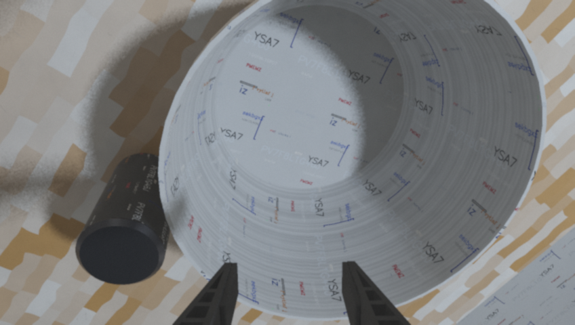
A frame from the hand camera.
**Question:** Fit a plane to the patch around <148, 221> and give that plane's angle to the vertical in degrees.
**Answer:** Roughly 0°

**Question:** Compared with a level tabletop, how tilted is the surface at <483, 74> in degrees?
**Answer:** Roughly 81°

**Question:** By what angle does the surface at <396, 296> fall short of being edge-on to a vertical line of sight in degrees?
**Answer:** Roughly 2°

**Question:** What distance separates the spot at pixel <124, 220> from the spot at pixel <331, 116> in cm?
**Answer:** Roughly 22.2 centimeters

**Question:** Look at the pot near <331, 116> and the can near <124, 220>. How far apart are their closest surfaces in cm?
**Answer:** Roughly 3.0 centimeters

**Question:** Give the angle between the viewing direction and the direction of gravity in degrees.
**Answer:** Roughly 28°

